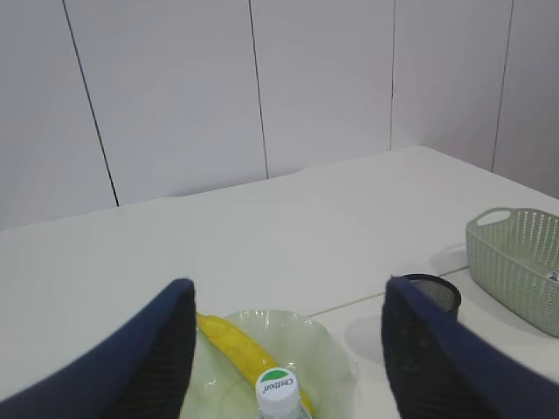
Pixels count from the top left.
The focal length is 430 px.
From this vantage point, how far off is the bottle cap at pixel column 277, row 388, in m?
0.318 m
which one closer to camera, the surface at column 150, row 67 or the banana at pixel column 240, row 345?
the banana at pixel column 240, row 345
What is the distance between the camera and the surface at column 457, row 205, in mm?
933 mm
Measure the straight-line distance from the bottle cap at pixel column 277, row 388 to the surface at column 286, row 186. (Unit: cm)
80.1 cm
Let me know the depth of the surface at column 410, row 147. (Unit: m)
1.284 m
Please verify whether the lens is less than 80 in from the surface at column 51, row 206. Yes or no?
yes
